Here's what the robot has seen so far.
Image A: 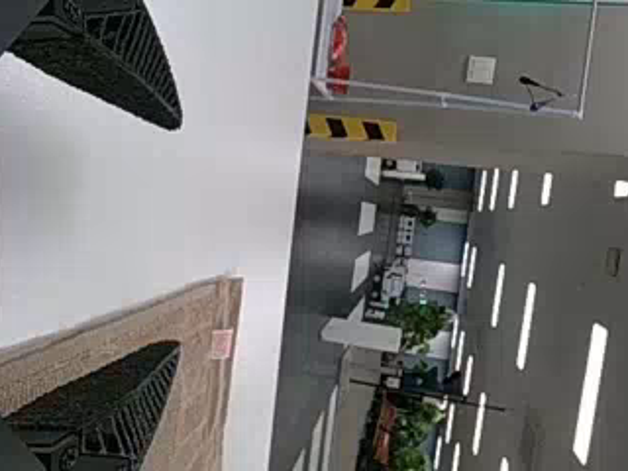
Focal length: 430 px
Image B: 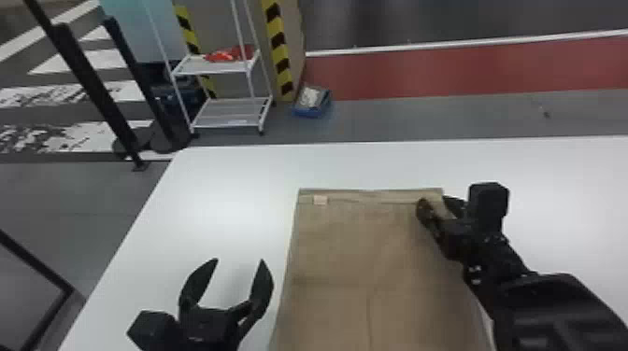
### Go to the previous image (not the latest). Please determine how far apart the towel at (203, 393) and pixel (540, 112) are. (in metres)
Looks like 1.83m.

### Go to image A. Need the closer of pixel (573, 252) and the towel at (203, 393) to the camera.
The towel at (203, 393) is nearer the lens.

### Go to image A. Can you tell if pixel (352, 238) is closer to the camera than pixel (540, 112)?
no

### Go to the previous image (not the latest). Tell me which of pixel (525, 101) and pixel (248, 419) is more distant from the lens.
It would be pixel (525, 101).

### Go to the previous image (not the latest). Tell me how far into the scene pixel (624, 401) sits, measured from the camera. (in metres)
The depth is 3.10m.

